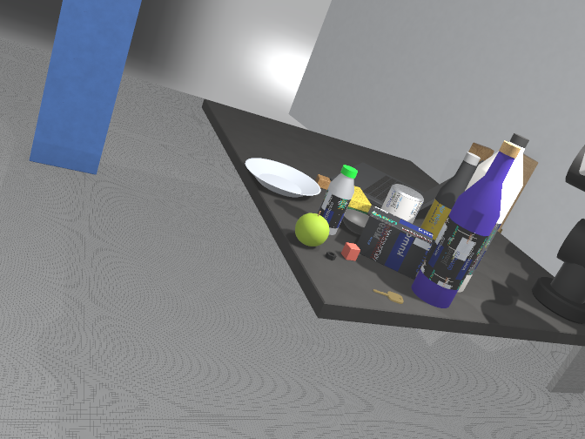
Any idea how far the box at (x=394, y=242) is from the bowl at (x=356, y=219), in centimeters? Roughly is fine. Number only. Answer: 17
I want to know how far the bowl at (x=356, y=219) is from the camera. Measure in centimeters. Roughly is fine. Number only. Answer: 115
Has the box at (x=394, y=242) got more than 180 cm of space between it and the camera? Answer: no
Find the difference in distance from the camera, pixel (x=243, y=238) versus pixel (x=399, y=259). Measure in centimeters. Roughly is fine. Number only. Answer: 198
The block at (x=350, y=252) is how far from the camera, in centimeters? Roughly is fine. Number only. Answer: 96
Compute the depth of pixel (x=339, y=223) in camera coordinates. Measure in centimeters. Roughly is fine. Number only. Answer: 104
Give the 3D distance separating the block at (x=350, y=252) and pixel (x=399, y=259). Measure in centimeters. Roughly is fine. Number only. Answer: 10
